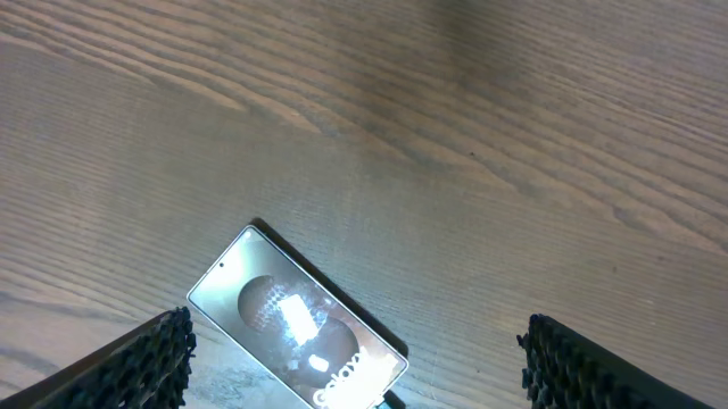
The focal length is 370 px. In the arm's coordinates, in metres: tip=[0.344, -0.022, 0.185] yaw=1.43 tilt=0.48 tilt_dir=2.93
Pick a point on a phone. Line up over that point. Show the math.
Phone: pixel (256, 294)
Going straight down, the gripper lands at: (356, 253)
Error right in the image ≈ -0.075 m
Error up in the image ≈ -0.032 m
Image right, in the arm's axes = (cos(yaw), sin(yaw)) = (cos(1.43), sin(1.43)) = (0.140, 0.990)
Image up, in the arm's axes = (-sin(yaw), cos(yaw)) = (-0.990, 0.140)
Move = error right × image right + error up × image up = -0.075 × (0.140, 0.990) + (-0.032) × (-0.990, 0.140) = (0.021, -0.079) m
Goal = tip + move = (0.344, -0.022) + (0.021, -0.079) = (0.365, -0.101) m
Distance to move = √(0.021² + (-0.079)²) = 0.082 m
Lined up to begin with (within 0.02 m)? 0.082 ≥ 0.02, so no
